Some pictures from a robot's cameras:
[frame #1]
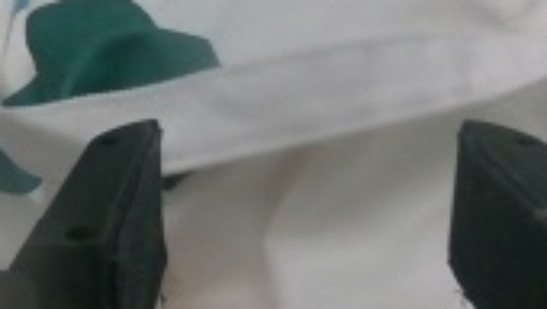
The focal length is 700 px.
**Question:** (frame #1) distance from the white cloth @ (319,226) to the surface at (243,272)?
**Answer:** 0.026 meters

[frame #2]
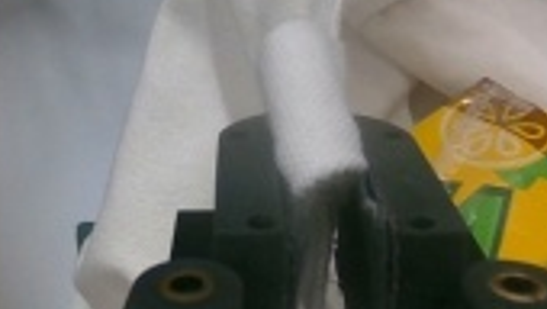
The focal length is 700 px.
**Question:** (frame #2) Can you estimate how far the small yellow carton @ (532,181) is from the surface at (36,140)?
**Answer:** 0.219 meters

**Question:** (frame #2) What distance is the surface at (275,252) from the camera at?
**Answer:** 0.078 meters

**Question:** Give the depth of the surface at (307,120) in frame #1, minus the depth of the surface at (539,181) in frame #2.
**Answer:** -0.028 meters

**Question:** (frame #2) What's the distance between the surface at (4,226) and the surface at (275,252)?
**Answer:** 0.244 meters

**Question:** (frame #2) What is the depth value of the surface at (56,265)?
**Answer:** 0.277 meters

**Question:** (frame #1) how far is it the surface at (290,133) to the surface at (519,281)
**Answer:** 0.098 meters

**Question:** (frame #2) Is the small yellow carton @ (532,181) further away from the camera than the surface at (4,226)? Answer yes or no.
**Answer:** No

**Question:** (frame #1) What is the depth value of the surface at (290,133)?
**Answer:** 0.175 meters

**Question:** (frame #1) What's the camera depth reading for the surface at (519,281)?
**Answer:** 0.082 meters

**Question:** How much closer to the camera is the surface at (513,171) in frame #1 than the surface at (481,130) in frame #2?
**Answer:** 0.136 meters

